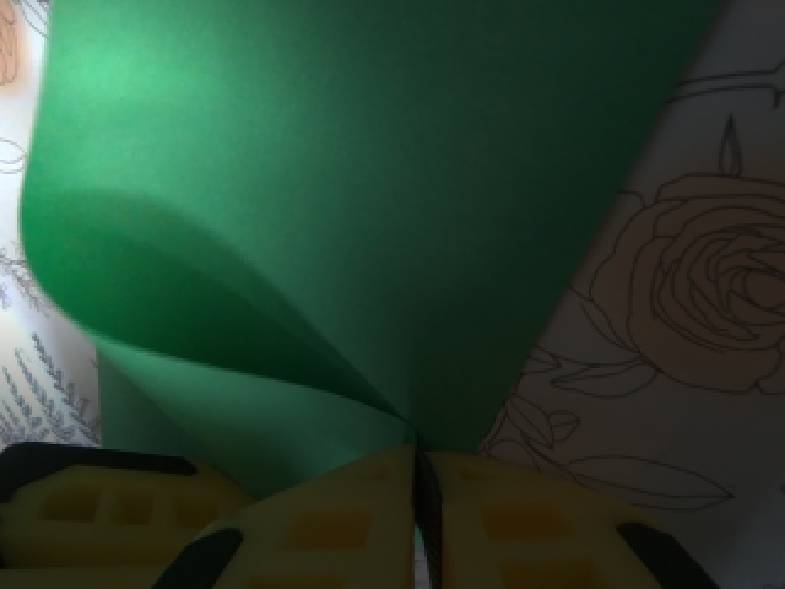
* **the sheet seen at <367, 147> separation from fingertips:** 57 millimetres
